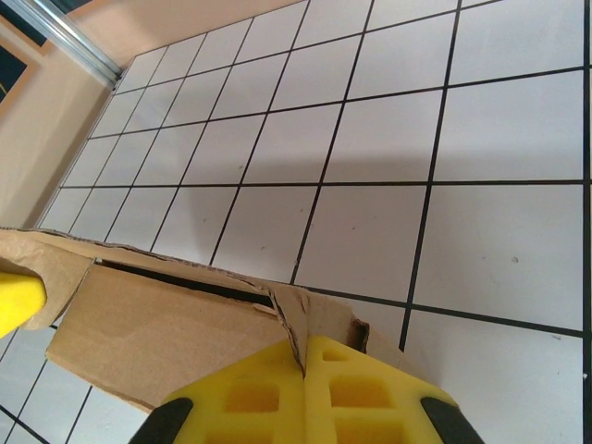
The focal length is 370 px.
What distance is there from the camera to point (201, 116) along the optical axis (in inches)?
19.69

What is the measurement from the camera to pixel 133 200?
1.604ft

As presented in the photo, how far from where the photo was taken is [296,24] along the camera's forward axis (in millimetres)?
487

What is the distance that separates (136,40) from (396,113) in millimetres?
569

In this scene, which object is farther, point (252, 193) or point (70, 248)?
point (252, 193)

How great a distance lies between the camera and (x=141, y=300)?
15.8 cm

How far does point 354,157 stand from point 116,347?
0.254 meters

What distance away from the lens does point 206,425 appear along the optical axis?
0.187 ft

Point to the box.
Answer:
(166, 333)

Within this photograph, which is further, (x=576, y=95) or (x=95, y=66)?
(x=95, y=66)

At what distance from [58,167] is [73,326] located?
26.07 inches

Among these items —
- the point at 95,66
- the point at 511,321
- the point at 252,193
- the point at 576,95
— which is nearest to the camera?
the point at 511,321

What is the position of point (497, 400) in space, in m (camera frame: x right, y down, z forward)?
(0.117, 0.101, 0.210)

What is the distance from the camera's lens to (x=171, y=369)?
0.136 metres

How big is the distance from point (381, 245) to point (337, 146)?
4.67 inches

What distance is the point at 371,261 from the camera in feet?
0.937

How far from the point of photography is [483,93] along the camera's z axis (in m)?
0.303

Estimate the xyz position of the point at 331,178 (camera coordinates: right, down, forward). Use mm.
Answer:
(33, -45, 342)
